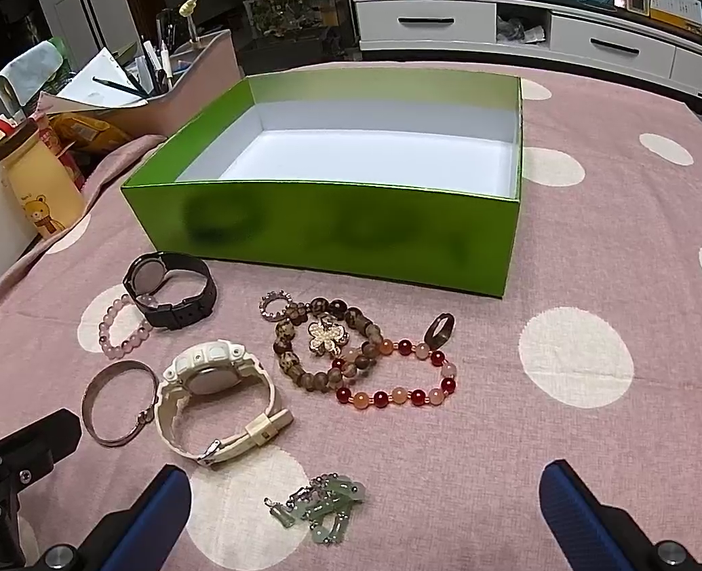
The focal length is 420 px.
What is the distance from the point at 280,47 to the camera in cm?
160.3

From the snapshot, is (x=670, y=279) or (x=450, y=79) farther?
(x=450, y=79)

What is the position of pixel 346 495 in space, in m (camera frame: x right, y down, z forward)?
(-0.002, 0.094, 0.172)

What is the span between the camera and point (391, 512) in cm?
17.2

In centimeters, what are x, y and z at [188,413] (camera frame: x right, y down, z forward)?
(-9.6, 7.2, 22.4)

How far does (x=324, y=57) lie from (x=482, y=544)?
1.869 meters

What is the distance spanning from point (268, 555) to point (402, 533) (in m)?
0.065

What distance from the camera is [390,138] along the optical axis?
394 millimetres

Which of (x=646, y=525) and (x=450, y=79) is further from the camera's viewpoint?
(x=450, y=79)

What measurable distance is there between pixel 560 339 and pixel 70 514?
1.045ft

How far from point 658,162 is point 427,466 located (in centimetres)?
39.6

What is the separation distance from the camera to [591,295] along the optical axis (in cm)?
23.9

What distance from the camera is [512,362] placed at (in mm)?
216

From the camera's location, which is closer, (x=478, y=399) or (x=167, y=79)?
(x=478, y=399)

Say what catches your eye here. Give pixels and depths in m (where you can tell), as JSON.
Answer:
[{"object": "green jade chain", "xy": [321, 506]}, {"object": "open green box", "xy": [319, 231], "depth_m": 0.254}, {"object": "silver bangle", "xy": [119, 400]}, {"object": "cream watch", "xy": [216, 400], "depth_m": 0.227}, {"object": "black watch", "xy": [169, 288], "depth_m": 0.300}]

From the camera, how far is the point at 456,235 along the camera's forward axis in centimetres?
22.1

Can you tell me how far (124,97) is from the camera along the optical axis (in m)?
0.454

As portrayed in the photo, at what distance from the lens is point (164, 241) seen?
0.311 metres
